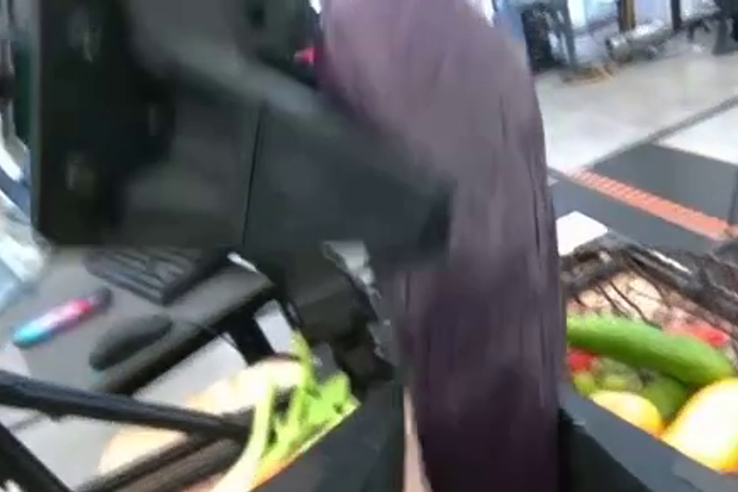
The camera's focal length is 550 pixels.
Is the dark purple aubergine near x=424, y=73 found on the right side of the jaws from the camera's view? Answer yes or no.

No

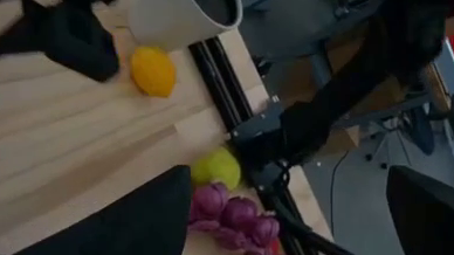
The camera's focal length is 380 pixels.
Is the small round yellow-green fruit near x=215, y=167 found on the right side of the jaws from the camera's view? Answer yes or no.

No

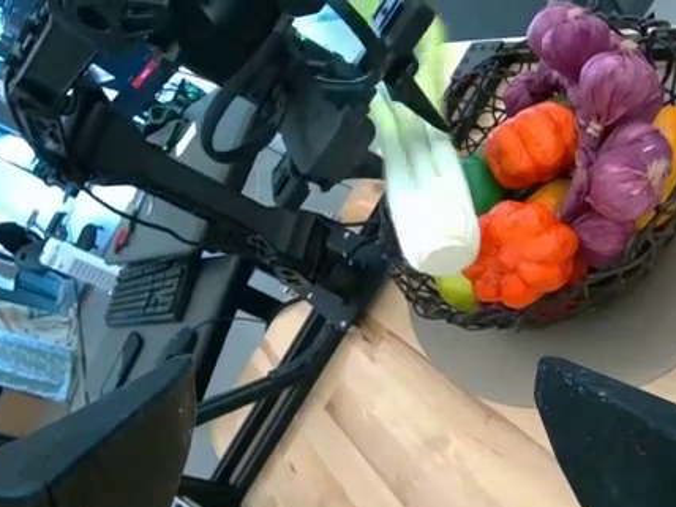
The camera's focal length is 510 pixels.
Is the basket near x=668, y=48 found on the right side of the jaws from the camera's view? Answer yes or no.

Yes

